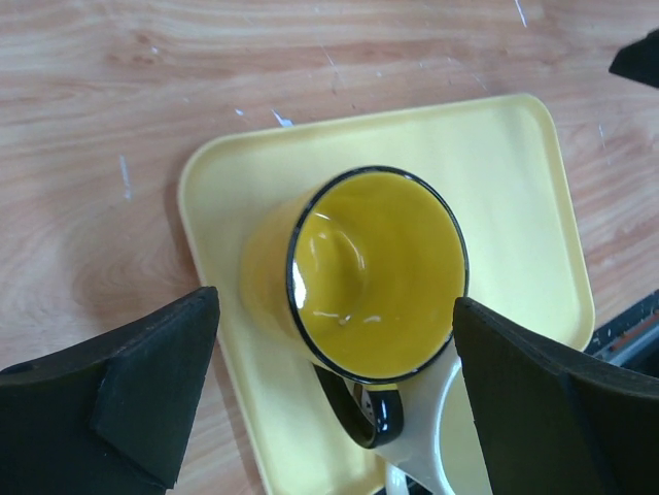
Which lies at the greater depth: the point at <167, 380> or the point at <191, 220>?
point at <191, 220>
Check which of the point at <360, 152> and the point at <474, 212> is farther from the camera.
point at <474, 212>
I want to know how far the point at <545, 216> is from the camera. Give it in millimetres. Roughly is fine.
341
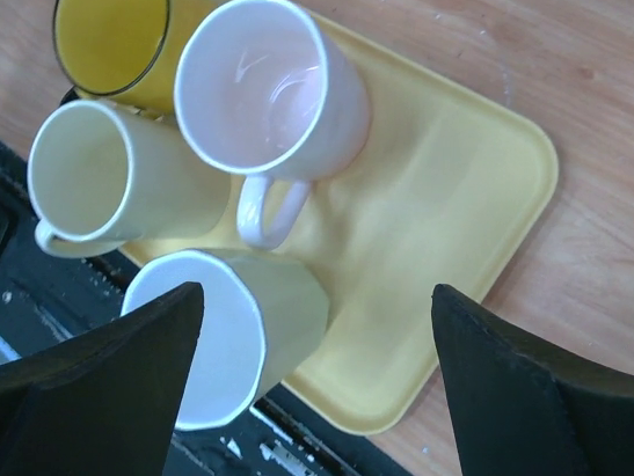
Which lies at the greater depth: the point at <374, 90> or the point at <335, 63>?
point at <374, 90>
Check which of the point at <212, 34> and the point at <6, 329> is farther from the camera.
point at <6, 329>
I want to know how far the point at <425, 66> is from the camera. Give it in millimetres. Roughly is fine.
279
